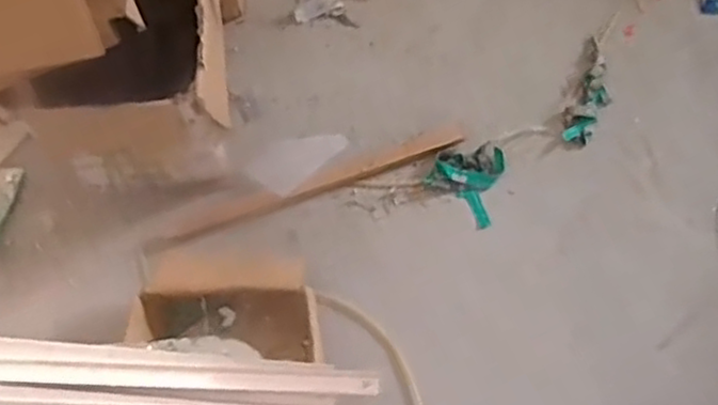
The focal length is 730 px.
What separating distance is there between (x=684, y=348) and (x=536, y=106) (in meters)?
0.60

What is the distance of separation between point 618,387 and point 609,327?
0.392 feet

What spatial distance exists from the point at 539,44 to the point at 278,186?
68.3 cm

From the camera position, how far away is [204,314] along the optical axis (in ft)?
4.84

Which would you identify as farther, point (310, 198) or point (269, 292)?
point (310, 198)

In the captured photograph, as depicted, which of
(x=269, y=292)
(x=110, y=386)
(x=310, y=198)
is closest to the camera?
(x=110, y=386)

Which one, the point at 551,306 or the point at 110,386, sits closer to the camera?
the point at 110,386

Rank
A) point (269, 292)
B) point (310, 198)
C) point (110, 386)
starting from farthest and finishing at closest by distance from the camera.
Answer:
point (310, 198)
point (269, 292)
point (110, 386)

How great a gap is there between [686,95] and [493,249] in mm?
576

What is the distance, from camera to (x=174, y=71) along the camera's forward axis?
4.932 feet

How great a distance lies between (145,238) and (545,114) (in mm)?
919

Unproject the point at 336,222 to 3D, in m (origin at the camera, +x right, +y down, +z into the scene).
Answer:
(-0.047, 0.043, 1.524)

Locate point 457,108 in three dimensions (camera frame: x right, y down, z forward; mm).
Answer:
(220, -210, 1634)

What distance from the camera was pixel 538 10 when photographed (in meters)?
1.71

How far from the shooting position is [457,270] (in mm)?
1487

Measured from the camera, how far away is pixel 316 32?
1.74 m

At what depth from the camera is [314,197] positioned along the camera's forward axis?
62.30 inches

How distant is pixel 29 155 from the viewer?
153.8 cm

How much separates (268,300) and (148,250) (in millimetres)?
300

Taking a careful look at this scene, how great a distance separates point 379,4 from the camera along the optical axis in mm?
1750

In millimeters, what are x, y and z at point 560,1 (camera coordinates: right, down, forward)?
(472, -469, 1707)

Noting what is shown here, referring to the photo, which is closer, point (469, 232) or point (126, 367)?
point (126, 367)

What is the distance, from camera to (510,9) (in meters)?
1.72
